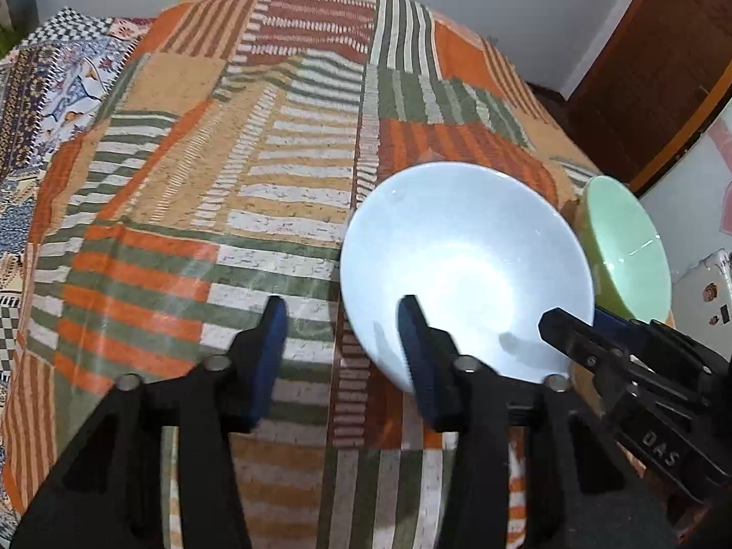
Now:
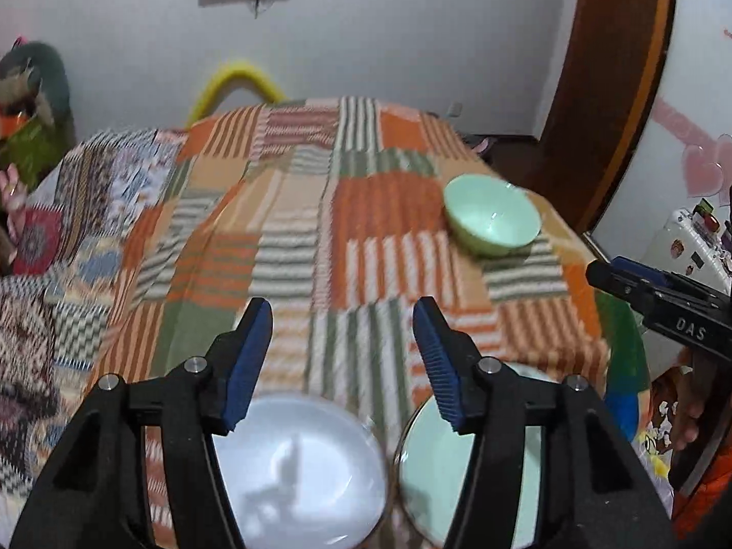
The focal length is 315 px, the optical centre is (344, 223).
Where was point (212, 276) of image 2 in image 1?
[123, 337]
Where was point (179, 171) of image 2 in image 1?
[123, 77]
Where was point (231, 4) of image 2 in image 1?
out of view
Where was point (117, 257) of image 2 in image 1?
[33, 210]
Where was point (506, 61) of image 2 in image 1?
[555, 10]
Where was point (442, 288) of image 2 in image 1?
hidden
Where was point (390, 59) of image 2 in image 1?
out of view
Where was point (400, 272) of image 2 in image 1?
hidden
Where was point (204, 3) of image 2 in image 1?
out of view
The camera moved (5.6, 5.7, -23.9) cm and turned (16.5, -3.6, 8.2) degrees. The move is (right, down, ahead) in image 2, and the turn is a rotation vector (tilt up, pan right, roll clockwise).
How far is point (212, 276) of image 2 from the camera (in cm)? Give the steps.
Same point in image 1: (123, 337)
Lens distortion: too large to triangulate
Depth ~ 36.1 cm
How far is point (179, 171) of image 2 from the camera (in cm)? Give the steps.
Same point in image 1: (123, 77)
Lens distortion: too large to triangulate
Depth ~ 63.7 cm
